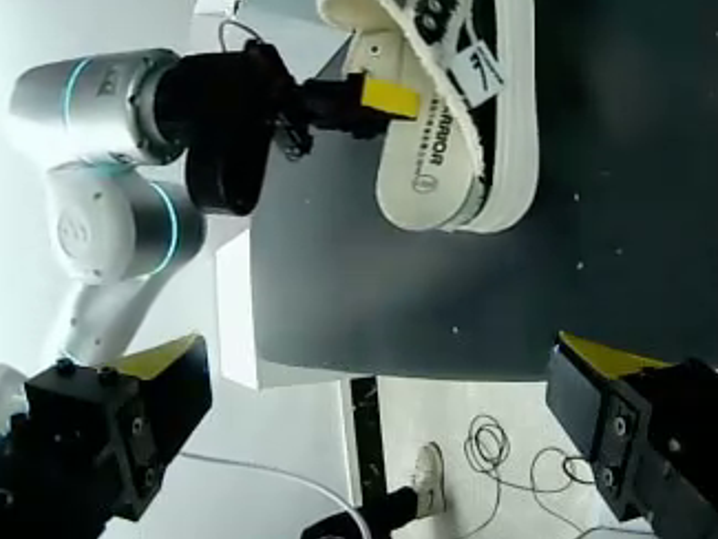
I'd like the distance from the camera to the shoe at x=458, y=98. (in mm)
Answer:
246
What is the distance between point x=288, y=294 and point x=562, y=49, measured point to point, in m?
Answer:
0.497
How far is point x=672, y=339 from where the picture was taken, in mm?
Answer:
205
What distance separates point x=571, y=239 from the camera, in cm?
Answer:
26.3
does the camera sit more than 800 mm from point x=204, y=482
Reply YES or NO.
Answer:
YES
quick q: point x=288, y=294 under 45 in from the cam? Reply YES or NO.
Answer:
YES
